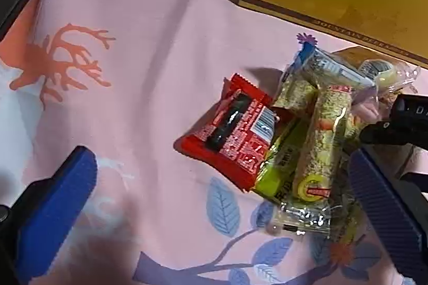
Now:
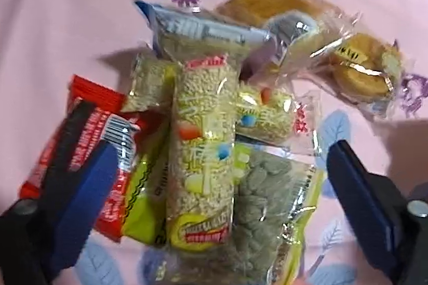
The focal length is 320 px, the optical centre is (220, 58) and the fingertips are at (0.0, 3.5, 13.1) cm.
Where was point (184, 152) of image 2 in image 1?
[320, 136]
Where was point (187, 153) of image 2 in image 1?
[322, 138]
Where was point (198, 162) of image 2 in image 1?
[327, 144]
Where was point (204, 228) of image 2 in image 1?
[320, 185]
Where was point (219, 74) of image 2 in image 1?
[347, 97]
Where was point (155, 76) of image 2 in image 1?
[300, 89]
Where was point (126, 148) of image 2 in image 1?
[272, 129]
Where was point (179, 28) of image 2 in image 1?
[325, 66]
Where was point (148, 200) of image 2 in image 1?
[274, 167]
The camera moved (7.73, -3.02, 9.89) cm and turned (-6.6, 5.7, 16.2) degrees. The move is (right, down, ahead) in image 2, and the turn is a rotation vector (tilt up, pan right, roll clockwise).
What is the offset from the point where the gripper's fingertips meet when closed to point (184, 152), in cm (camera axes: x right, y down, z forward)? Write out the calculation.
Same point in image 1: (320, 136)
Lens distortion: too large to triangulate
Depth by eye ≈ 13.8 cm
Right of the camera ≈ -1.6 cm
Down from the camera ≈ 4.2 cm
From the fingertips = (right, down, depth) − fingertips = (-1.6, 4.2, 13.8) − (0.0, 3.5, 13.1) = (-1.6, 0.7, 0.7) cm
Is that point where the fingertips would close? maybe
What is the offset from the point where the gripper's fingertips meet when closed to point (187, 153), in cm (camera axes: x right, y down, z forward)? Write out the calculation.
Same point in image 1: (322, 138)
Lens distortion: too large to triangulate
Depth by eye ≈ 13.8 cm
Right of the camera ≈ -1.5 cm
Down from the camera ≈ 4.3 cm
From the fingertips = (right, down, depth) − fingertips = (-1.5, 4.3, 13.8) − (0.0, 3.5, 13.1) = (-1.5, 0.8, 0.7) cm
Is that point where the fingertips would close? maybe
